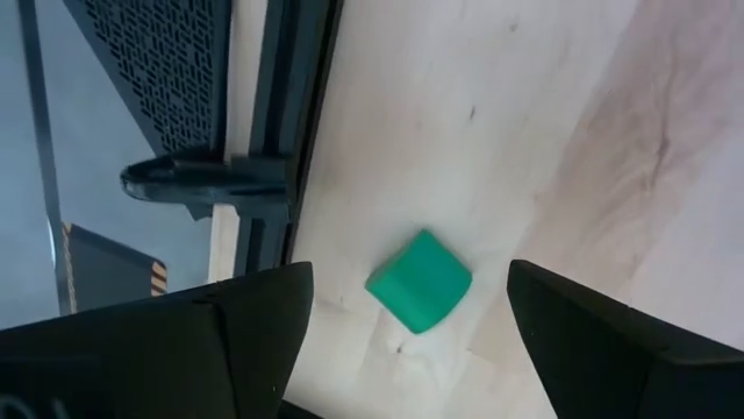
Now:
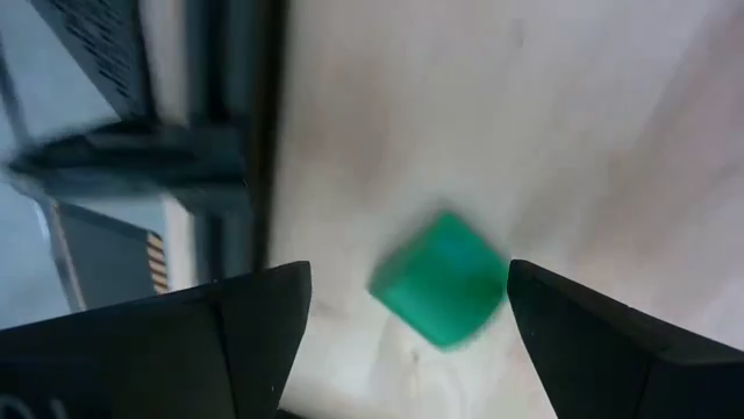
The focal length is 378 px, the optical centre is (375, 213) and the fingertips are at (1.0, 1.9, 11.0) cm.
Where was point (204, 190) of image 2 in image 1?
[254, 202]
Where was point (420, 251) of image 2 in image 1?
[404, 256]
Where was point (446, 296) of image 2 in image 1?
[422, 290]
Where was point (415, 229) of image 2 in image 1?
[401, 242]
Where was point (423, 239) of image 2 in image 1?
[407, 248]
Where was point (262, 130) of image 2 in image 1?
[299, 163]
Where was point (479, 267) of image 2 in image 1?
[446, 270]
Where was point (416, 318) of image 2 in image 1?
[400, 310]
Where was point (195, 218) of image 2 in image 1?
[244, 222]
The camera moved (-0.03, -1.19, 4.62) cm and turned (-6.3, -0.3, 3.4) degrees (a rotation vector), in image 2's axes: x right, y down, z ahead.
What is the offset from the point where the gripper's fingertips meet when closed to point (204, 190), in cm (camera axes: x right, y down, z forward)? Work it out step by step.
Same point in image 1: (254, 202)
Lens distortion: small
Without the rotation = (254, 202) rotated by (6.3, 0.3, -3.4) degrees = (254, 167)
Shift in x = 254 - 204 = 50 px
Pixels from centre = 254 - 375 = -121 px
Depth = (focal length * move right - pixels from centre * move ahead) / shift = (378 * (-0.03) - (-121) * 4.62) / 50 = (-11.34 - (-559.02)) / 50 = 547.68 / 50 = 11.0 cm
Right of the camera = (x - centre x) * depth / focal length = (204 - 375) * 11.0 / 378 = -5.0 cm
Down from the camera = (y - centre y) * depth / focal length = (190 - 213) * 11.0 / 378 = -0.7 cm
From the fingertips = (right, down, depth) - fingertips = (-5.0, -0.7, 11.0) - (1.0, 1.9, 11.0) = (-6.0, -2.6, 0.0) cm
Between the fingers? no
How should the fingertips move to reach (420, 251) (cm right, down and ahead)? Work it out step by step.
Same point in image 1: (404, 256)
Lens distortion: small
Without the rotation = (404, 256) rotated by (6.3, 0.3, -3.4) degrees = (407, 212)
Shift in y = 212 - 251 = -39 px
Pixels from centre = 212 - 213 = -1 px
Depth = (focal length * move down - pixels from centre * move ahead) / shift = (378 * (-1.19) - (-1) * 4.62) / (-39) = (-449.82 - (-4.62)) / (-39) = -445.2 / (-39) = 11.4 cm
Right of the camera = (x - centre x) * depth / focal length = (420 - 375) * 11.4 / 378 = 1.4 cm
Down from the camera = (y - centre y) * depth / focal length = (251 - 213) * 11.4 / 378 = 1.1 cm
From the fingertips = (right, down, depth) - fingertips = (1.4, 1.1, 11.4) - (1.0, 1.9, 11.0) = (0.4, -0.8, 0.4) cm
Between the fingers? maybe
